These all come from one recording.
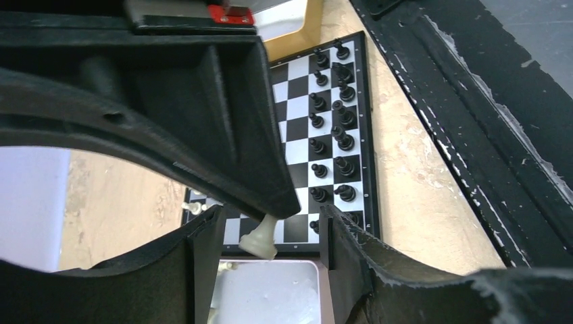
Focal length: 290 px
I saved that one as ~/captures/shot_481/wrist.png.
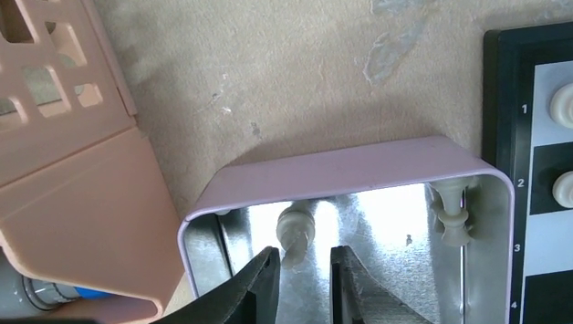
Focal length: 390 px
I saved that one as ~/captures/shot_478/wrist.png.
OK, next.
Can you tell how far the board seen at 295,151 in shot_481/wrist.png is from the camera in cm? 36.6
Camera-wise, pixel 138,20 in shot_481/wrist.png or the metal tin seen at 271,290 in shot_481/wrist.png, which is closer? pixel 138,20 in shot_481/wrist.png
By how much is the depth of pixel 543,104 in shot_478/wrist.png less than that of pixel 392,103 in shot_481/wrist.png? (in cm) 19.5
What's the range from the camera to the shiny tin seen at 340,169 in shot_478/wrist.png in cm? 14.5
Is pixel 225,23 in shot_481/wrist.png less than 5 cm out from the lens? no
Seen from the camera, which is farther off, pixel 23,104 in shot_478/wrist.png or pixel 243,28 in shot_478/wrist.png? pixel 243,28 in shot_478/wrist.png
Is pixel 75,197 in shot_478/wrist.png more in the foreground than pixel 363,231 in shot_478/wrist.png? yes
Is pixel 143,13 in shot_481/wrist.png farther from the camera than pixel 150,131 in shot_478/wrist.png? no
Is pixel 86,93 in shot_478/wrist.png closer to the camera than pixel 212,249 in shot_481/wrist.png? no
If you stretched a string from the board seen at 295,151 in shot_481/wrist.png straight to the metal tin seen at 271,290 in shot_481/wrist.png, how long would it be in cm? 17.0
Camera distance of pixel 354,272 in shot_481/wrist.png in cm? 8.7
